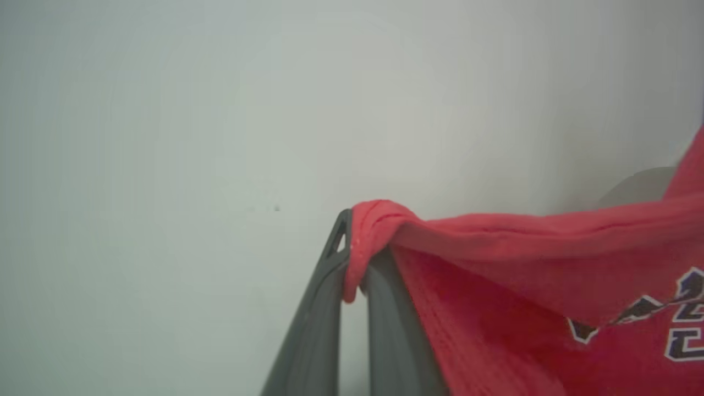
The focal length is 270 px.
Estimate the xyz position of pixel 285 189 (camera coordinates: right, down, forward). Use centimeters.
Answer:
(-9.2, -2.7, 35.8)

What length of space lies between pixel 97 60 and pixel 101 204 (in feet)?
0.499

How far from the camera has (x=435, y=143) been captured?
43.9cm

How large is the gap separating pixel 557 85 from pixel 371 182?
0.462m

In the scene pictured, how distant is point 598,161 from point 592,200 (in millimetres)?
97

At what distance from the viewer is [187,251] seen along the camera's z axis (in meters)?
0.325

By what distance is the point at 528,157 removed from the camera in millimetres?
532

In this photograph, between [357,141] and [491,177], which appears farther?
[491,177]

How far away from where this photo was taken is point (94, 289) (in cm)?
29.4

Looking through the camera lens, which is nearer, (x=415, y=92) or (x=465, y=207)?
(x=415, y=92)

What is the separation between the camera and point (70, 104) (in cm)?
25.6

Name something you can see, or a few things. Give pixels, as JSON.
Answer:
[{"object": "garment", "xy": [494, 286]}]

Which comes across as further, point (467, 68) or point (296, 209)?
point (467, 68)

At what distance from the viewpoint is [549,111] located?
0.532 m

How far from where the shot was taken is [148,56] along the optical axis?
0.898ft

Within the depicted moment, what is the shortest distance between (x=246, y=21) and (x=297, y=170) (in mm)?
183

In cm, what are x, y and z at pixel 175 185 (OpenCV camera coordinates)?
(-21.1, -2.9, 30.8)

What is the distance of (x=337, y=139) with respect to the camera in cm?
37.3
